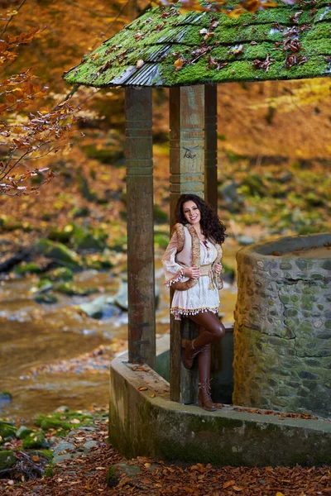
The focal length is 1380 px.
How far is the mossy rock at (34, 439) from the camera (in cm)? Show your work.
Edge pixels: (22, 442), (46, 442)
Physical size: about 23.0 cm
Size in the image = 46 - 22 = 24 px
Depth = focal length * physical size / size in the image = 1380 * 23.0 / 24 = 1322.5 cm
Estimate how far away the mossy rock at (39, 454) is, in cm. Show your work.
Edge pixels: (28, 450), (52, 457)
Physical size: about 22.4 cm
Size in the image = sqrt((52 - 28)^2 + (457 - 450)^2) = 25 px
Depth = focal length * physical size / size in the image = 1380 * 22.4 / 25 = 1236.5 cm
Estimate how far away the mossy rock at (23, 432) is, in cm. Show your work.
Edge pixels: (17, 438), (29, 428)
Physical size: about 16.2 cm
Size in the image = sqrt((29 - 17)^2 + (438 - 428)^2) = 16 px
Depth = focal length * physical size / size in the image = 1380 * 16.2 / 16 = 1397.2 cm
